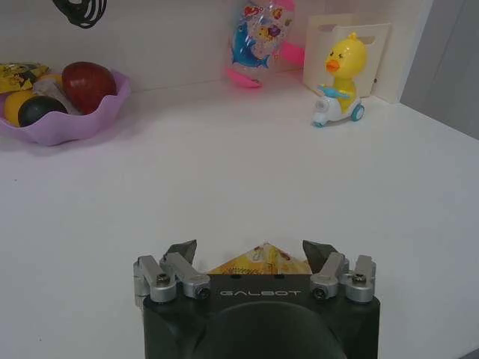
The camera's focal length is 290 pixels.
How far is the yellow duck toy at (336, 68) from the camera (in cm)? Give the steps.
True size ≈ 4.3 cm
Edges: (326, 66), (356, 74)
Size in the image = sqrt((356 - 326)^2 + (74 - 66)^2) = 31 px
Depth = focal length * true size / size in the image = 290 * 4.3 / 31 = 40.2 cm
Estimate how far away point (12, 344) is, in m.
0.20
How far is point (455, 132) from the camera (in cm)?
42.1
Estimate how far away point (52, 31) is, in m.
0.48
